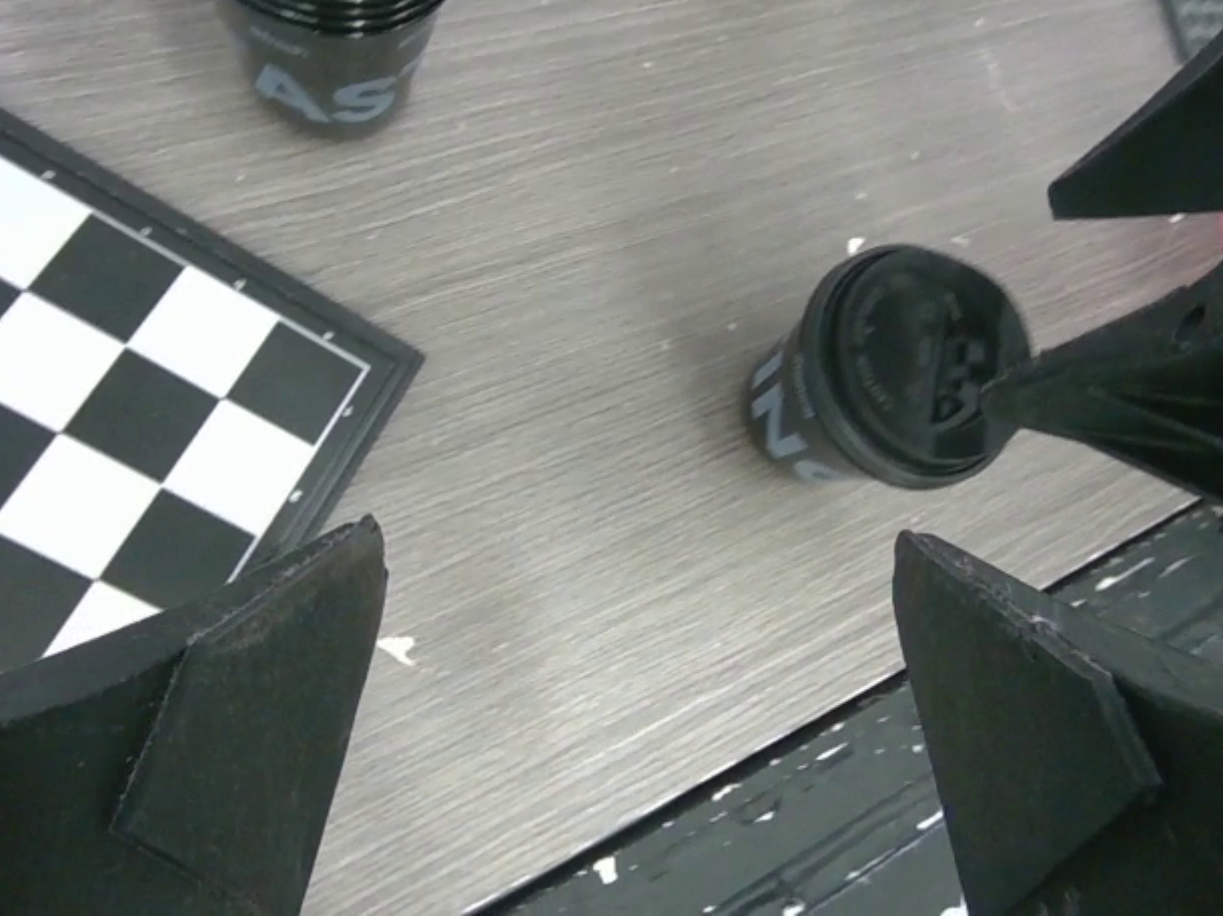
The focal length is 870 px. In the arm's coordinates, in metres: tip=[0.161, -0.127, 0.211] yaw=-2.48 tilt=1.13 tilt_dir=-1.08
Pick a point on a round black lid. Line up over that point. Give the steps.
Round black lid: at (925, 335)
Spot straight below the gripper: (474, 598)
Offset right in the picture ≈ 0.138 m
Offset up in the picture ≈ 0.088 m
Picture right, in the arm's axes = (cos(yaw), sin(yaw)) = (cos(-2.48), sin(-2.48)) = (-0.789, -0.614)
Picture up, in the arm's axes = (-sin(yaw), cos(yaw)) = (0.614, -0.789)
Move = offset right · picture right + offset up · picture up = 0.138 · (-0.789, -0.614) + 0.088 · (0.614, -0.789) = (-0.055, -0.154) m
Target = tip + move = (0.161, -0.127) + (-0.055, -0.154) = (0.106, -0.281) m
Length of the move = √((-0.055)² + (-0.154)²) = 0.164 m
Lined up before moving (within 0.02 m)? 0.164 ≥ 0.02, so no
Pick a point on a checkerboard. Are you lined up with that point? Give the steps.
Checkerboard: at (93, 403)
Spot straight below the gripper: (474, 598)
Offset right in the picture ≈ -0.133 m
Offset up in the picture ≈ 0.060 m
Picture right, in the arm's axes = (cos(yaw), sin(yaw)) = (cos(-2.48), sin(-2.48)) = (-0.789, -0.614)
Picture up, in the arm's axes = (-sin(yaw), cos(yaw)) = (0.614, -0.789)
Move = offset right · picture right + offset up · picture up = -0.133 · (-0.789, -0.614) + 0.060 · (0.614, -0.789) = (0.142, 0.034) m
Target = tip + move = (0.161, -0.127) + (0.142, 0.034) = (0.303, -0.093) m
Length of the move = √(0.142² + 0.034²) = 0.146 m
Lined up (within 0.02 m)? 0.146 ≥ 0.02, so no
